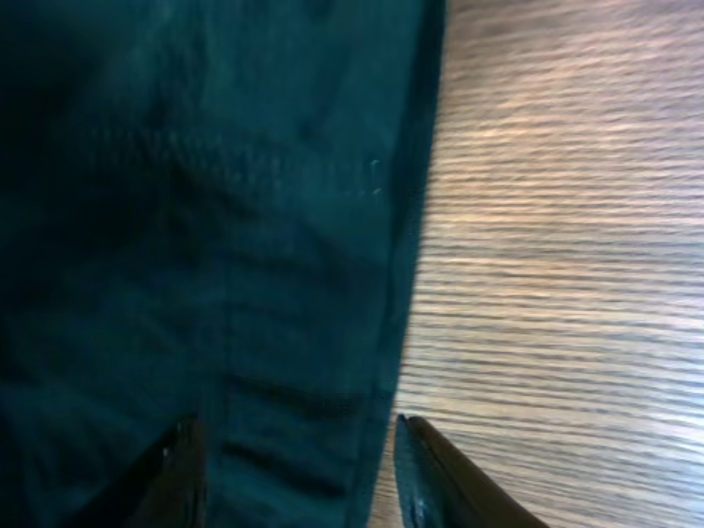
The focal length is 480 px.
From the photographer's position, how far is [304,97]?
0.386ft

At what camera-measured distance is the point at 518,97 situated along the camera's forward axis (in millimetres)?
107

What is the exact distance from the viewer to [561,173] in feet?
0.359

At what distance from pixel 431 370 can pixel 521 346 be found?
2.4 centimetres

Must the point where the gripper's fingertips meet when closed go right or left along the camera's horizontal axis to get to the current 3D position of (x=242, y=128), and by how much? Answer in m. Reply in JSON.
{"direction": "left", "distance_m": 0.021}

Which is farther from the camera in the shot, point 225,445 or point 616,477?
point 225,445

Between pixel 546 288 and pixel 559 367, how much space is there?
21mm

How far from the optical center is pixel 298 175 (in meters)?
0.125

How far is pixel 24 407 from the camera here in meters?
0.186

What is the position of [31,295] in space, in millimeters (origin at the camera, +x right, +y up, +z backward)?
(-120, -12, -168)

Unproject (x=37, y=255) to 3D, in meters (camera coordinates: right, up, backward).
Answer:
(-0.113, 0.003, -0.161)

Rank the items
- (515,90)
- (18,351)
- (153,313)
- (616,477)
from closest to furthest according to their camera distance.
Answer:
(515,90), (616,477), (153,313), (18,351)

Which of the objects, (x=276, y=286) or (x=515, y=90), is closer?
(x=515, y=90)

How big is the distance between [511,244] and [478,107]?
0.033m

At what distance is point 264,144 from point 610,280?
9.0 cm

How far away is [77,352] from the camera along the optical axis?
0.170 metres

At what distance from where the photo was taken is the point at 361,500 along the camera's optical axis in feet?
0.511

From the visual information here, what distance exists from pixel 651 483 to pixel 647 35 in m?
0.105

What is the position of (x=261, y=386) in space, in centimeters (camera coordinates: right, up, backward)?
(-2.9, -3.9, -15.0)

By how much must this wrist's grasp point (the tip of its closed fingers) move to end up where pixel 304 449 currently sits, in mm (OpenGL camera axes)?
(-7, -26, -60)

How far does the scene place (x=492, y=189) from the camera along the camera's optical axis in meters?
0.115

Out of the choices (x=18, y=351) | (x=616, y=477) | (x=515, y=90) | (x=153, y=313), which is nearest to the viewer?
(x=515, y=90)

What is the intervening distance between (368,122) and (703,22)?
66 mm

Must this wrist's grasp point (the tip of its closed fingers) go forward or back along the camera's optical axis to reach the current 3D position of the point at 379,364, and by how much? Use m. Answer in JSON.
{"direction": "forward", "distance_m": 0.043}

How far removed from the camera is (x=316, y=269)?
0.433ft

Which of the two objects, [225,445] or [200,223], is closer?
[200,223]

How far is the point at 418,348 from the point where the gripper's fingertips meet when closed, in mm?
48
